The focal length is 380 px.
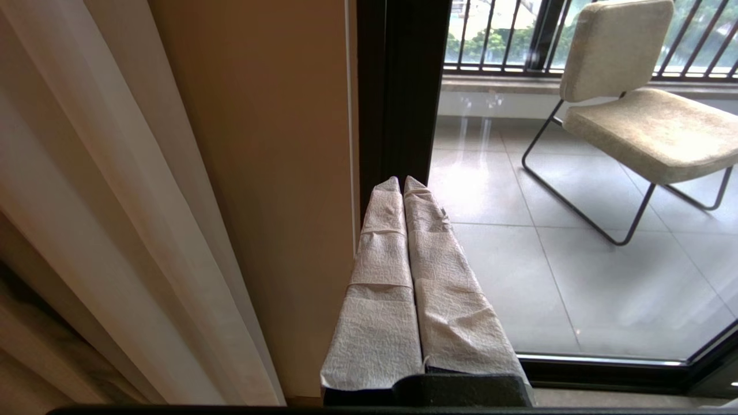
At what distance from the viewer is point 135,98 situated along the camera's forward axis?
0.32 m

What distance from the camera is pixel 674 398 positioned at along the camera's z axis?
3.626ft

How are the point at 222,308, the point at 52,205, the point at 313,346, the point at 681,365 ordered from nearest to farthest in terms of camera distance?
1. the point at 52,205
2. the point at 222,308
3. the point at 313,346
4. the point at 681,365

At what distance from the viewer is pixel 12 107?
0.27m

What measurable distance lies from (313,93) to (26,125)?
0.793 feet

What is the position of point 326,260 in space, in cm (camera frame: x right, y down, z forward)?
(-7.1, 6.5, 58.5)

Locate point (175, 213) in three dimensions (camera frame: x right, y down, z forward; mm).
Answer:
(-203, -5, 388)

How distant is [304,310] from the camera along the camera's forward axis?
67.3 cm

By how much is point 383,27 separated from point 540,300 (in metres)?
1.16

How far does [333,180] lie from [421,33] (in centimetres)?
22.3

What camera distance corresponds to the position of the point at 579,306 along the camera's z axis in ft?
4.25

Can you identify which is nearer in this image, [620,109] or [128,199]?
[128,199]

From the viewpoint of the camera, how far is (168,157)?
37.0 centimetres

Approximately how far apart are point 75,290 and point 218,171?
0.20 meters

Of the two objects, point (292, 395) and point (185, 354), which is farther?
point (292, 395)

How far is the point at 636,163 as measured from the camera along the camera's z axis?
4.314 ft

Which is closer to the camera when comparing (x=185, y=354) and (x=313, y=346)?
(x=185, y=354)

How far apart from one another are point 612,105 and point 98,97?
1797mm

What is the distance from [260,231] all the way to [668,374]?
1.24 metres

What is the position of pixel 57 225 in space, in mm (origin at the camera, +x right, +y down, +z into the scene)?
(-273, 5, 324)

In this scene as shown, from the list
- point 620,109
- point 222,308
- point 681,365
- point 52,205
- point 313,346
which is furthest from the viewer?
point 620,109

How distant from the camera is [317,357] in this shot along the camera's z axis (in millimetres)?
792

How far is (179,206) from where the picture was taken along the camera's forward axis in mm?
389
